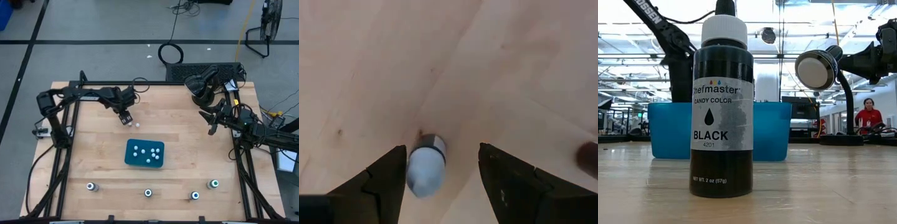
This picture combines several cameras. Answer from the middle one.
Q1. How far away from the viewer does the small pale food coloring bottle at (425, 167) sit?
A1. Approximately 8.7cm

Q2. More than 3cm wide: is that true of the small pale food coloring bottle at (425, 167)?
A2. Nope

